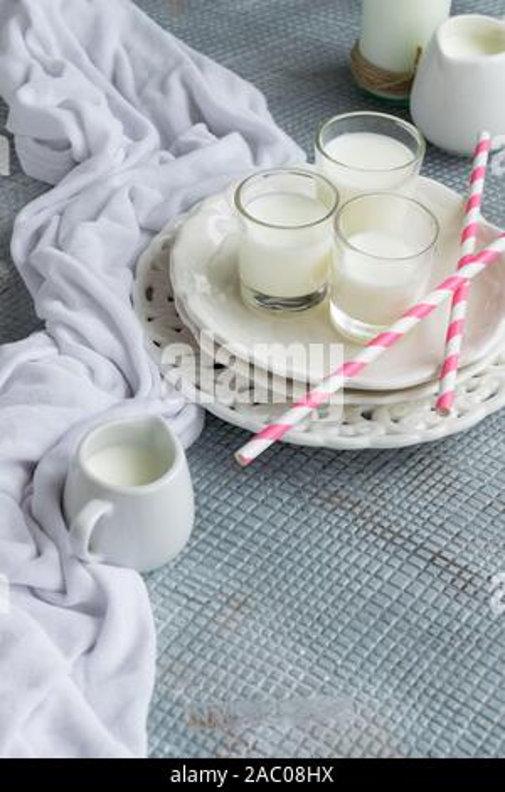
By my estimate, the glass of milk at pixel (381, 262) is 106.2cm from the camera.
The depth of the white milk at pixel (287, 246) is 107.7cm.
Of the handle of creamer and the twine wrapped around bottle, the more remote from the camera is the twine wrapped around bottle.
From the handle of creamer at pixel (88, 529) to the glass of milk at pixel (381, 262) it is 23.0cm.
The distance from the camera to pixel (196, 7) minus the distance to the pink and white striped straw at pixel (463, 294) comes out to 38.0cm.
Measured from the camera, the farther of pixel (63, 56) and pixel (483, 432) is pixel (63, 56).
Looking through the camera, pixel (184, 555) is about 102.5cm away.
